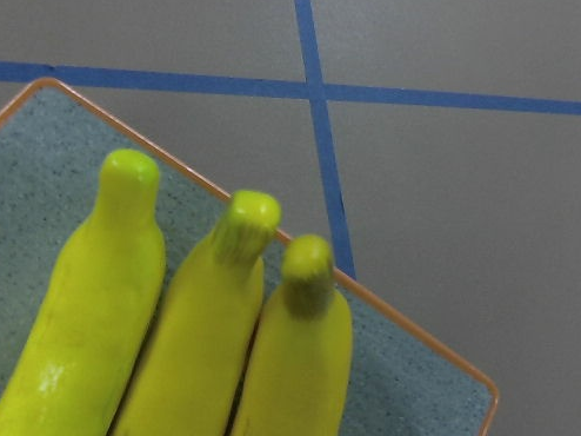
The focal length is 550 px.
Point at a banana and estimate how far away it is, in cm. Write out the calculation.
Location: (46, 428)
Endpoints: (32, 326), (130, 369)
Apparent size = √((130 − 32)² + (369 − 326)²) = 107 px
Physical size ≈ 3.1 cm
Distance from the camera = focal length × physical size ÷ apparent size = 550 × 3.1 ÷ 107 = 15.9 cm
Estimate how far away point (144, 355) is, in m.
0.167
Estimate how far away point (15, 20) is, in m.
0.254
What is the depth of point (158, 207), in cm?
19.8
